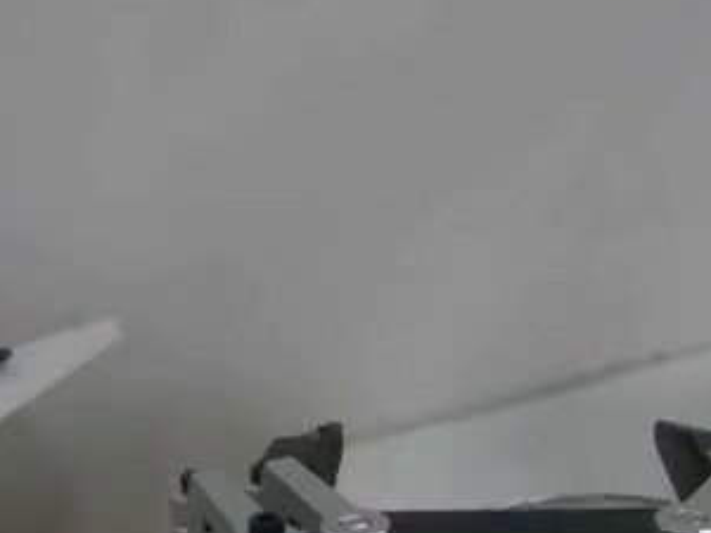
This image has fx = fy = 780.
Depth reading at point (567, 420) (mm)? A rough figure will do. About 669 mm.
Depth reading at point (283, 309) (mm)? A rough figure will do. About 790 mm.
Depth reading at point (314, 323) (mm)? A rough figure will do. About 786 mm.
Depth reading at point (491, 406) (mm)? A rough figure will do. About 763 mm.
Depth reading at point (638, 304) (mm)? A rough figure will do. About 703 mm.
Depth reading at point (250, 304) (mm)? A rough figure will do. About 797 mm.
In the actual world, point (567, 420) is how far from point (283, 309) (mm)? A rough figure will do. About 297 mm.
